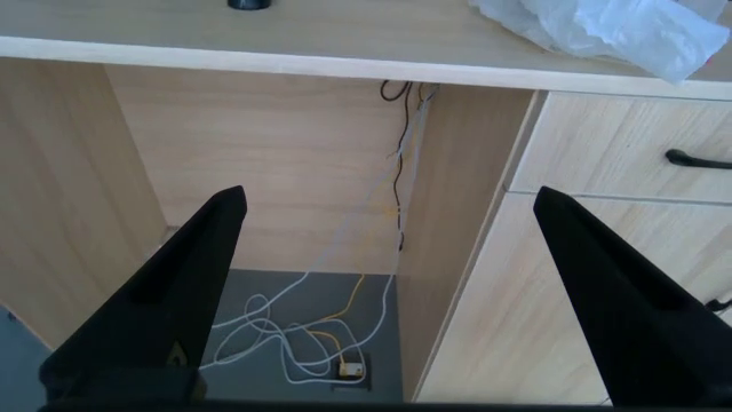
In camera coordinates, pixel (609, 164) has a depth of 17 in.
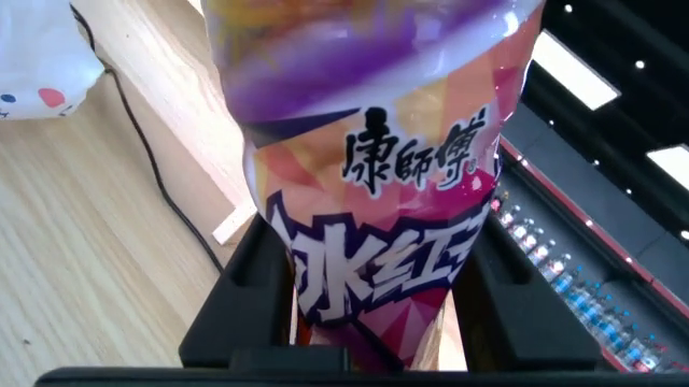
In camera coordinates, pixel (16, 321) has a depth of 6 in.
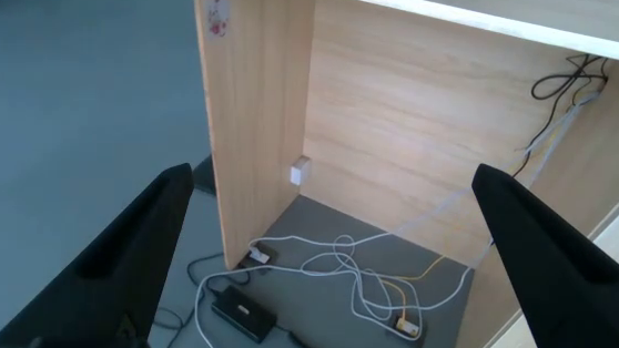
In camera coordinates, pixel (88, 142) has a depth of 68 in.
